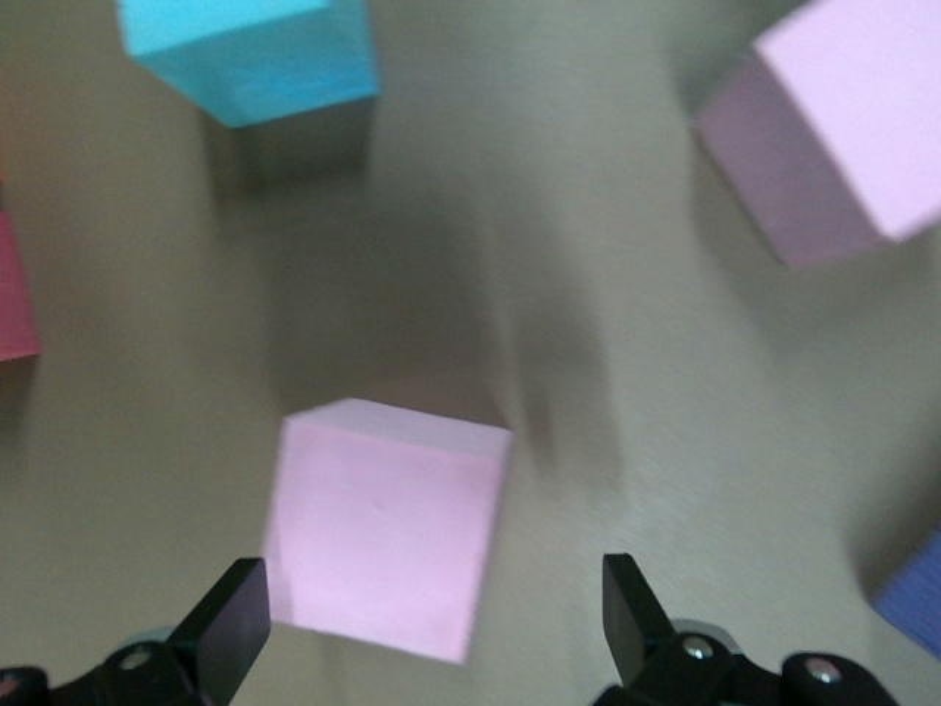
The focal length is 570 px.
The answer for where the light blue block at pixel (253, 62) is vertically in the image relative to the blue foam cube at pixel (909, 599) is up.
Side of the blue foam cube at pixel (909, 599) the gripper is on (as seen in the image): left
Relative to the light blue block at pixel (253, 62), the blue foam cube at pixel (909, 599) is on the right in the image.
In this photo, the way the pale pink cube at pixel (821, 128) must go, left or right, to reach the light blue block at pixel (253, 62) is left.
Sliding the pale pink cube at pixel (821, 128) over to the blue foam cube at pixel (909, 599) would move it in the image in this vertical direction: down.
